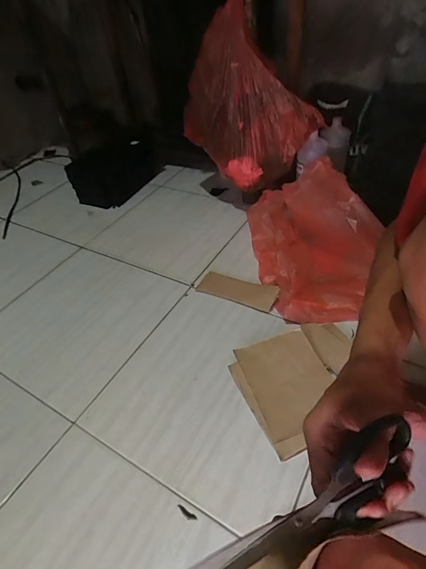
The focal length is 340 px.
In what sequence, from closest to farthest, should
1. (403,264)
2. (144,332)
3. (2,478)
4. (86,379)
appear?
(403,264) < (2,478) < (86,379) < (144,332)

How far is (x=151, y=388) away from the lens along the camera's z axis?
0.66 metres

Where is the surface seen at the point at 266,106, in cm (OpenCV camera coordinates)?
(12.0, -39.5, 75.9)

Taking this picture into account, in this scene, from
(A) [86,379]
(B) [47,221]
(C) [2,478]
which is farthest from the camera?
(B) [47,221]

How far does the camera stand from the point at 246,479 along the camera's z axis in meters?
0.53

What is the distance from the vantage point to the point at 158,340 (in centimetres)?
72.8

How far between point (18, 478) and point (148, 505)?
22.9 cm

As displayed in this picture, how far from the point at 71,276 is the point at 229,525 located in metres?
0.67

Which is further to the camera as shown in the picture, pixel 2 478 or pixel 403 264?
pixel 2 478

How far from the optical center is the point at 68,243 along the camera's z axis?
1.05 m

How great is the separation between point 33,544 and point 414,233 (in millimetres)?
629

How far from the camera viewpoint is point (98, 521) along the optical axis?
511 mm

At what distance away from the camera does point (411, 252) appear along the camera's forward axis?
11.03 inches

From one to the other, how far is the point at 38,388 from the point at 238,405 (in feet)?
1.31

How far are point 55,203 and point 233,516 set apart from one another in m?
1.00

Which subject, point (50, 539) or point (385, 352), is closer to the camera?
point (385, 352)

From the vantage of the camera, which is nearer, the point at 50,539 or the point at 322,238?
the point at 50,539

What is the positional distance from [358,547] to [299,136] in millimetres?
758

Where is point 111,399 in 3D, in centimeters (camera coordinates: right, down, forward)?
(-19.0, 21.5, 64.2)

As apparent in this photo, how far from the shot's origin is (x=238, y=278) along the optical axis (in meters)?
0.86

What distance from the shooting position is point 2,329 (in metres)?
0.81

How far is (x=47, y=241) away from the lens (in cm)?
109.7

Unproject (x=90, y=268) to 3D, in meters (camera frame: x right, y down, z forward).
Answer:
(-0.330, -0.044, 0.925)
